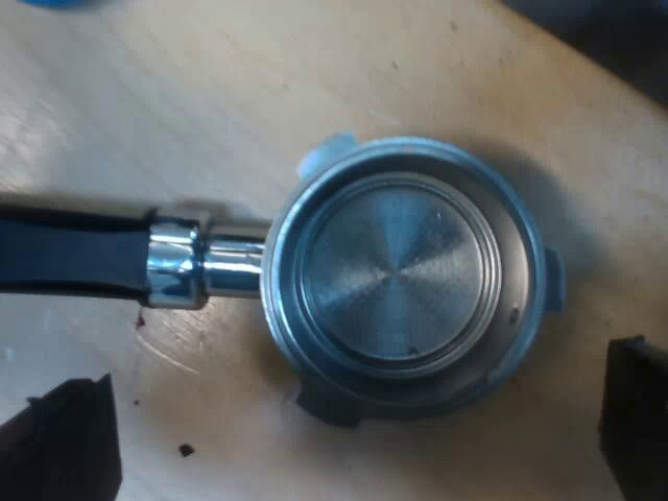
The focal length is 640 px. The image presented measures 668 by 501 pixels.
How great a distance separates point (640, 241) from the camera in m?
0.168

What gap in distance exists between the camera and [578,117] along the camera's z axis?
0.546 ft

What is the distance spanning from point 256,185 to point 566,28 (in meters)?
0.090

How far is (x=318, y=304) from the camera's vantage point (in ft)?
0.482

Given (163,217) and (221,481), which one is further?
(221,481)

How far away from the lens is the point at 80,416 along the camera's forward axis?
0.095 meters

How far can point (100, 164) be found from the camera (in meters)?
0.177

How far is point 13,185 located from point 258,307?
0.251ft

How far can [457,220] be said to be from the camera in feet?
0.490

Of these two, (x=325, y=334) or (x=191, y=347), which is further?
(x=191, y=347)

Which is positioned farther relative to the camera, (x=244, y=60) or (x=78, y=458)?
(x=244, y=60)

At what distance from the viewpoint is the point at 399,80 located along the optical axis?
0.169 m

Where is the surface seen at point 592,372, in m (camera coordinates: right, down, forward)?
(0.066, 0.029, 0.171)

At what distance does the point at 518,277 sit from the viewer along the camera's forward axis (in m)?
0.138

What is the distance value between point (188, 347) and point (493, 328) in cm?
8.5

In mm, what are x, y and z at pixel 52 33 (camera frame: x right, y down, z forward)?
(-79, -62, 175)

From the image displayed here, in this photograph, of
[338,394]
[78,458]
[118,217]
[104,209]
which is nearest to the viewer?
[78,458]

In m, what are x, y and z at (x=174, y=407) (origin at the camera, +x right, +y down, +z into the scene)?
(-0.047, 0.041, 0.180)

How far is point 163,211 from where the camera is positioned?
0.527 ft

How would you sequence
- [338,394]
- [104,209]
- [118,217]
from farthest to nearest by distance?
[104,209] → [118,217] → [338,394]

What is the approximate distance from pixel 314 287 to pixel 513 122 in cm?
7.0

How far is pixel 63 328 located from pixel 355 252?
0.089 meters

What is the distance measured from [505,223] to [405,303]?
3.1cm
